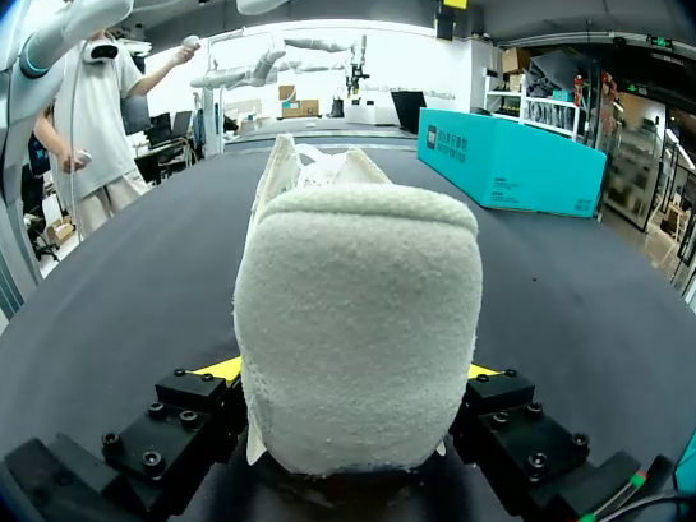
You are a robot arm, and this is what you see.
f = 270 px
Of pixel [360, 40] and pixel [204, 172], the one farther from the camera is pixel [360, 40].
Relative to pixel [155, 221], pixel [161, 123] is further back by 2728 millimeters.
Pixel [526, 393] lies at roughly 67 millimeters from the camera.
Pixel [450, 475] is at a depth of 89 millimeters.
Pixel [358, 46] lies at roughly 1224 millimeters from the camera.
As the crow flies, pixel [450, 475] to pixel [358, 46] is 1786 millimeters.
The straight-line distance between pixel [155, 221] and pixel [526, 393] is 453 millimeters.
